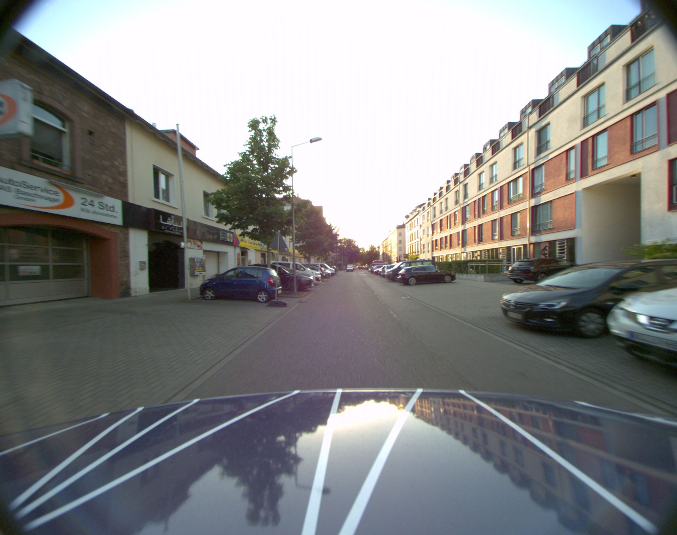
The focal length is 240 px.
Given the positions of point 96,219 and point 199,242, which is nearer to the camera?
point 96,219

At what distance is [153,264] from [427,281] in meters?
17.6

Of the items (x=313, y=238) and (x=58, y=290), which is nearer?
(x=58, y=290)

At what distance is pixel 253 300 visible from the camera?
10.2m

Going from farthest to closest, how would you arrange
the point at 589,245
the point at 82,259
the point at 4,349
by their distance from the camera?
the point at 589,245 → the point at 82,259 → the point at 4,349

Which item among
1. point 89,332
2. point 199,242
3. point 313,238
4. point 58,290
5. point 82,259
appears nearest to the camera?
point 89,332

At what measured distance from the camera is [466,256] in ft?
118

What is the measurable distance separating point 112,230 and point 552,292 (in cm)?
1461

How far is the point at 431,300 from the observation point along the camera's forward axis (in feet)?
37.6

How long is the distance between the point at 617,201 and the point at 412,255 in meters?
51.4

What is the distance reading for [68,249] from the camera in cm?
993

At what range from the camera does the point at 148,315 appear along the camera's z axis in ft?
24.6

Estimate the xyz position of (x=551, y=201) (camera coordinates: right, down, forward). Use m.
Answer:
(17.97, -5.86, 20.16)

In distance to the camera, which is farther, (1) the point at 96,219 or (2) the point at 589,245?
(2) the point at 589,245

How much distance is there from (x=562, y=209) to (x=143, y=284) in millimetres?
28616

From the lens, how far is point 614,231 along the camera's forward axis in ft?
58.6

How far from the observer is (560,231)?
19.4 meters

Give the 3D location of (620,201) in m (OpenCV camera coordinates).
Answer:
(21.19, -5.17, 17.92)

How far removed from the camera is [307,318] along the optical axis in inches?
310

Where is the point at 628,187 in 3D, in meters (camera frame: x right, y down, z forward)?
(21.78, -6.22, 17.96)

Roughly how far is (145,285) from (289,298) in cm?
641

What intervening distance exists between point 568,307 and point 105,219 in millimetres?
14233

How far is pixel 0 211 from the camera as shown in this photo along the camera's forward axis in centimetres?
640
